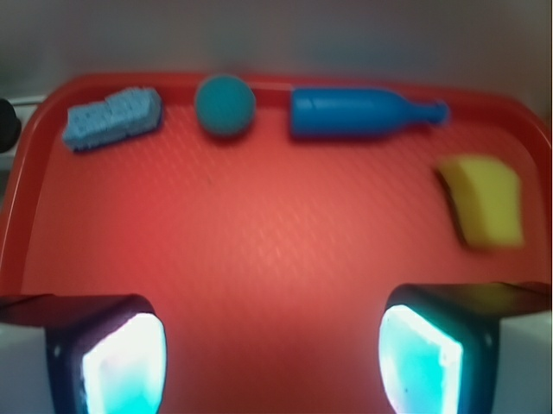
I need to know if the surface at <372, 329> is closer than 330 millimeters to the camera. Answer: Yes
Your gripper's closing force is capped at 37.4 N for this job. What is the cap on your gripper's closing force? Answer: 37.4 N
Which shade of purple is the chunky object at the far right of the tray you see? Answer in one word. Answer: Yellow
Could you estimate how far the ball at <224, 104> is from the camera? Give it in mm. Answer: 194
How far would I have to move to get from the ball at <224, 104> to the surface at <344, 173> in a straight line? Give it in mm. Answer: 96
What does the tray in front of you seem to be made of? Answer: The tray seems to be made of plastic.
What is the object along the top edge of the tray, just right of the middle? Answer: It is a blue object shaped like a bottle.
